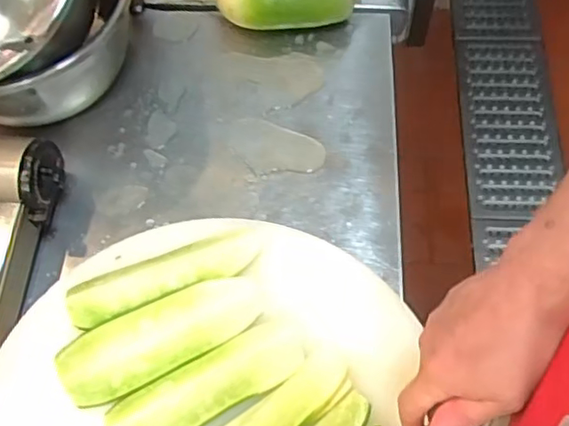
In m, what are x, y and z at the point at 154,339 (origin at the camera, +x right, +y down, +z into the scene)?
(-0.115, 0.112, 0.535)

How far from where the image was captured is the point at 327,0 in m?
0.733

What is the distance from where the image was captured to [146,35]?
2.637 feet

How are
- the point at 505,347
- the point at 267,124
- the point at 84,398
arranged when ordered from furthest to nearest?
1. the point at 267,124
2. the point at 84,398
3. the point at 505,347

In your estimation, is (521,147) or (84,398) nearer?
(84,398)

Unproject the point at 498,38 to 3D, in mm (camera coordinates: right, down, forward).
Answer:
(633, -517, 1798)

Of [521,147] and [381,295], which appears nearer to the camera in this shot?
[381,295]

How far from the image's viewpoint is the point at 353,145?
2.289 feet

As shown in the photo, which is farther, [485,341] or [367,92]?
[367,92]

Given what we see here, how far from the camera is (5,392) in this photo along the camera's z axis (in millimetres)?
584

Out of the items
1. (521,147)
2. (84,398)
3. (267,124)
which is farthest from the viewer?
(521,147)

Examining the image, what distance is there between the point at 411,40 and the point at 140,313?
5.012 ft

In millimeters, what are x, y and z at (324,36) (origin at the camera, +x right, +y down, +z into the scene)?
(50, -224, 770)

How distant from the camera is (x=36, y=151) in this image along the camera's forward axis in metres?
0.635

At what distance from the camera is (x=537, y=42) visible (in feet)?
5.941

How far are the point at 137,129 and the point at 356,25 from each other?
30.7 centimetres

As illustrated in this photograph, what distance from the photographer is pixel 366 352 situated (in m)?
0.542

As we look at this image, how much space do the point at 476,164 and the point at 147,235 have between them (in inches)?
46.86

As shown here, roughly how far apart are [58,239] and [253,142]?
9.61 inches

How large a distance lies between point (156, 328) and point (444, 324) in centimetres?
25.6

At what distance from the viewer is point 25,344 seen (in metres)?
0.588

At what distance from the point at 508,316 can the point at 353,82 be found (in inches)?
16.95

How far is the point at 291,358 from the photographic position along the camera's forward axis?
1.761 feet
